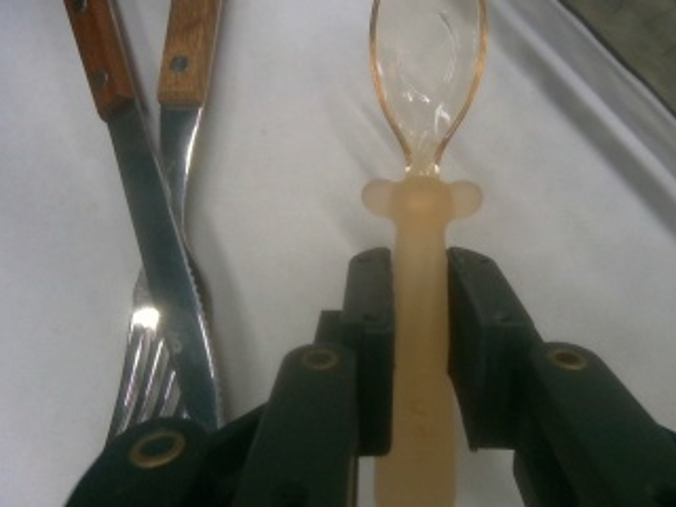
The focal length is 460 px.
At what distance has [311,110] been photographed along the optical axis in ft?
0.466

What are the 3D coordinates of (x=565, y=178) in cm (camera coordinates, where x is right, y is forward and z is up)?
(6.5, 12.7, 2.2)

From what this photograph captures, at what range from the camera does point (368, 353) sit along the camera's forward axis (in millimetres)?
69

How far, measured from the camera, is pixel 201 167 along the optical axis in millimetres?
144

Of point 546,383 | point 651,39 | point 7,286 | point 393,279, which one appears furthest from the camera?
point 7,286

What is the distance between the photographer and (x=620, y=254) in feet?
0.397

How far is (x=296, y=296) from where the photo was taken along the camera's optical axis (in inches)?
5.24

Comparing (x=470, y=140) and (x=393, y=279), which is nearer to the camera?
(x=393, y=279)

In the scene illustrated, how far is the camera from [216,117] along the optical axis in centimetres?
14.6

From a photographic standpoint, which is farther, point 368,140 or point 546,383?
point 368,140

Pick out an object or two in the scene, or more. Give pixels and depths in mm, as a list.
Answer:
- translucent spoon [427, 159]: 92 mm

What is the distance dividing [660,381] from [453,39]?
10.2 centimetres

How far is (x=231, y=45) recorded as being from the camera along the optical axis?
15.0 cm

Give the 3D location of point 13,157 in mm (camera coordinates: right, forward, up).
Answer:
(-103, 154, 31)

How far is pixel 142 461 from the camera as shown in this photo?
5.4cm

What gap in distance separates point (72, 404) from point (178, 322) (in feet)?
0.138

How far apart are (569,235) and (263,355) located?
3.65 inches

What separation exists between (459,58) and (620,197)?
0.068 metres
